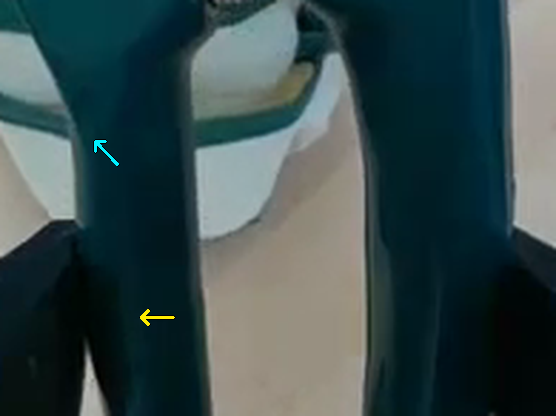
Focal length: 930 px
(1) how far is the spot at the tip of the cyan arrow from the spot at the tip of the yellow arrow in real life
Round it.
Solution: ~0.02m
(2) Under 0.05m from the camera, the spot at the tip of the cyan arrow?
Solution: nope
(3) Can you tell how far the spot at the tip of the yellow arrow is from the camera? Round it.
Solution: ~0.10m
